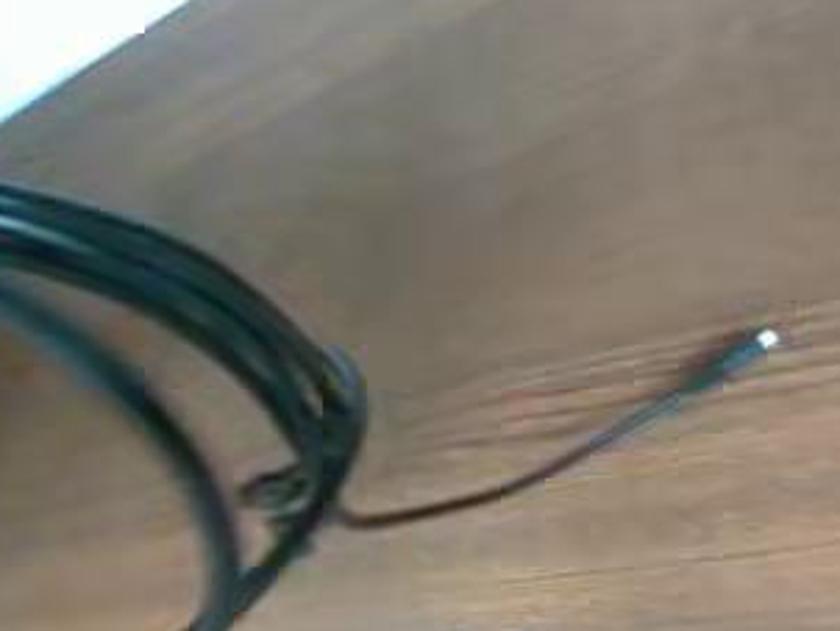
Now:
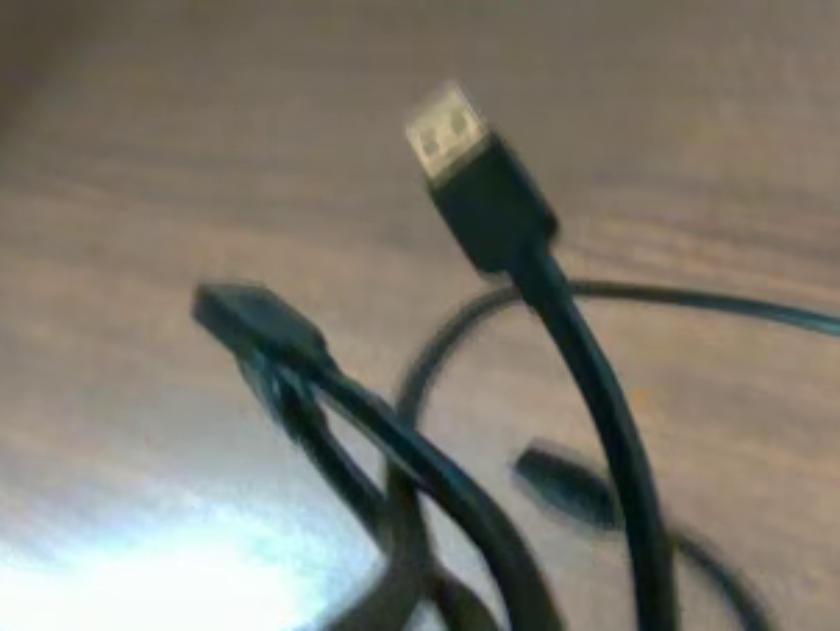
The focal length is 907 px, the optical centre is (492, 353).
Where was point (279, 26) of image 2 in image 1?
[161, 351]
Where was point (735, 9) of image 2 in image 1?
[514, 210]
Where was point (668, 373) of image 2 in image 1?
[569, 517]
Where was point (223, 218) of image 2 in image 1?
[158, 530]
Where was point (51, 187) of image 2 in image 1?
out of view
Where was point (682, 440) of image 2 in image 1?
[600, 569]
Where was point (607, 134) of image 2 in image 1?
[452, 341]
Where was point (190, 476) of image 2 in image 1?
out of view
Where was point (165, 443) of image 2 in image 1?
out of view
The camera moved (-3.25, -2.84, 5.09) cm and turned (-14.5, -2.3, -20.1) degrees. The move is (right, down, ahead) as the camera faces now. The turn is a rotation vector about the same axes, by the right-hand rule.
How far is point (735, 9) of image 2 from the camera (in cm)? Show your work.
Match in image 1: (514, 210)
Lens distortion: small
With the camera's turn undone = (514, 210) rotated by (14.5, 2.3, 20.1) degrees = (647, -12)
Shift in x = 647 − 735 = -88 px
Pixels from centre = 647 − 492 = 155 px
Depth = (focal length × move right − pixels from centre × move ahead) ÷ shift = (907 × (-3.25) − 155 × 5.09) ÷ (-88) = (-2947.75 − 788.95) ÷ (-88) = -3736.7 ÷ (-88) = 42.5 cm
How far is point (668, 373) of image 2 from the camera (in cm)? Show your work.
Match in image 1: (569, 517)
Lens distortion: small
With the camera's turn undone = (569, 517) rotated by (14.5, 2.3, 20.1) degrees = (583, 313)
Shift in x = 583 − 668 = -85 px
Pixels from centre = 583 − 492 = 91 px
Depth = (focal length × move right − pixels from centre × move ahead) ÷ shift = (907 × (-3.25) − 91 × 5.09) ÷ (-85) = (-2947.75 − 463.19) ÷ (-85) = -3410.94 ÷ (-85) = 40.1 cm
